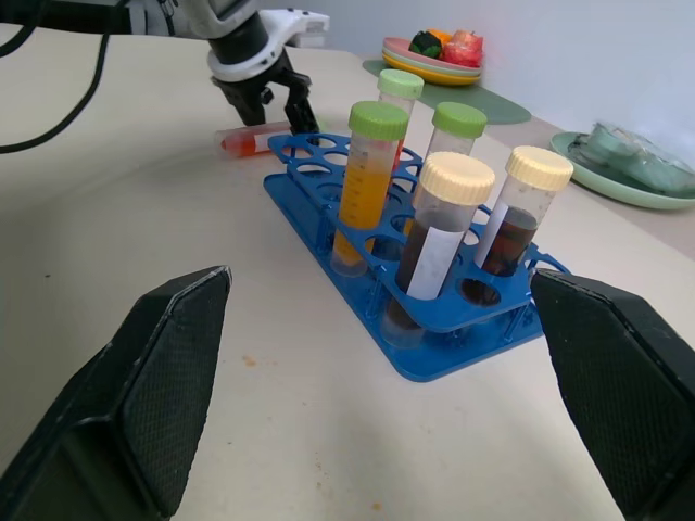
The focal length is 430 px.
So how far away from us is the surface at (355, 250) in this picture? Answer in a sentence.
The surface at (355, 250) appears at a camera distance of 11.3 in.
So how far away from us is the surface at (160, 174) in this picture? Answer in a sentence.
The surface at (160, 174) appears at a camera distance of 14.7 in.
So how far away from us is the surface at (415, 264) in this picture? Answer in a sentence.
The surface at (415, 264) appears at a camera distance of 9.0 in.
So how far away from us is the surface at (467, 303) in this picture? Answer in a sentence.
The surface at (467, 303) appears at a camera distance of 9.6 in.
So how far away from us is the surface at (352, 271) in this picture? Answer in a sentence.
The surface at (352, 271) appears at a camera distance of 11.7 in.
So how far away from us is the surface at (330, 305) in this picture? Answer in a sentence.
The surface at (330, 305) appears at a camera distance of 11.1 in.
